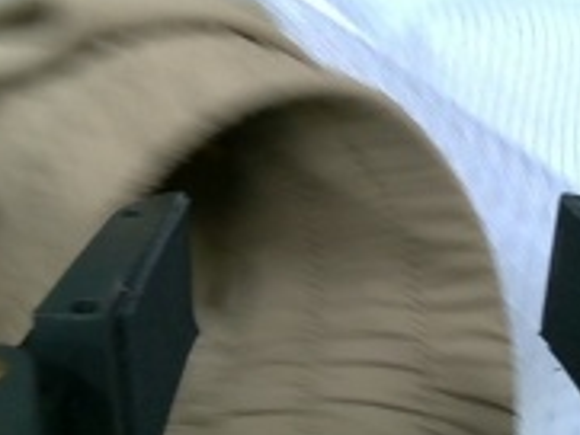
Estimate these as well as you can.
Where along the depth axis is pixel (280, 206), counting from the camera, in centimeters?
=> 17.4 centimetres
Where along the depth axis is the garment at (354, 366), counting from the camera, in centimeters?
=> 16.1 centimetres
Where along the depth axis is pixel (104, 382), counting from the camera, in centimeters?
=> 7.2 centimetres
Where along the depth axis is pixel (466, 100), counting from the camera, in centimeters?
=> 28.5 centimetres
Where along the depth axis is pixel (354, 385), counting from the camera, in centimeters?
=> 15.8 centimetres
